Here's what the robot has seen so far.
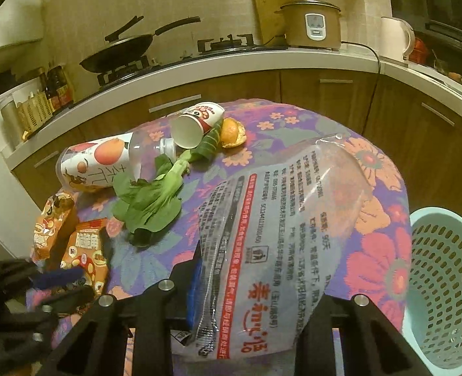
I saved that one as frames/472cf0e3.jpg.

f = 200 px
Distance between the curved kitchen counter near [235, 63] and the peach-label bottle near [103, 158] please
Approx. 0.405 metres
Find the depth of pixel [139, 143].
Approx. 0.245 metres
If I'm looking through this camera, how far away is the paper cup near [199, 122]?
Approx. 0.268 metres
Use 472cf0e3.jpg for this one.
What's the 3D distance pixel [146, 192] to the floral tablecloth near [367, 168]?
Approx. 0.262 metres
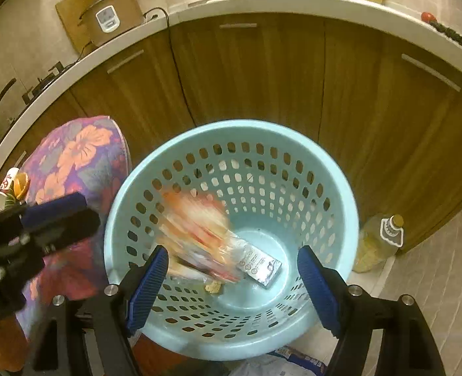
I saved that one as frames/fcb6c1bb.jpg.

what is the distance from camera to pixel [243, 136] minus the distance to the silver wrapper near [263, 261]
Approx. -0.109 metres
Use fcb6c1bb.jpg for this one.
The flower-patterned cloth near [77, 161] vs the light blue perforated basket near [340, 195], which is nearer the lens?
The light blue perforated basket
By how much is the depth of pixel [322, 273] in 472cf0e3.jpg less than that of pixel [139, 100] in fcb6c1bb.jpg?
0.570 metres
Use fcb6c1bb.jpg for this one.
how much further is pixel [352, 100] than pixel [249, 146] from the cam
Approx. 0.121 metres
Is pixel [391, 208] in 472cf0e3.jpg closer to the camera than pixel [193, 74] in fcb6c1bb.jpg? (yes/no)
Yes
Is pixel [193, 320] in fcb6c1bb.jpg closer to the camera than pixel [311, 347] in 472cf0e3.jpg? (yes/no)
No
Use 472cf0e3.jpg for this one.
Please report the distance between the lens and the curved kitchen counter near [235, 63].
Approx. 0.456 metres
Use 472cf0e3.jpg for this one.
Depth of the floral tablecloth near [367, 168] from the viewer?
Approx. 0.213 metres
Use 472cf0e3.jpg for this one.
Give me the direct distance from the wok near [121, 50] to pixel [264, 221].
Approx. 0.792 metres
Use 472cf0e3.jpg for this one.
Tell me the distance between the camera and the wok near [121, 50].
Approx. 0.525 metres
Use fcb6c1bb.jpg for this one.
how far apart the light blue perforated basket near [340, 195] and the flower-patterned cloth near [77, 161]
Approx. 0.317 metres
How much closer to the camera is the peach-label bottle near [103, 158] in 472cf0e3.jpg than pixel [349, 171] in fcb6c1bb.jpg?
0.351 metres
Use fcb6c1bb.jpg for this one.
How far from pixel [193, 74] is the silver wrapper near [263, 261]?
Approx. 0.727 metres
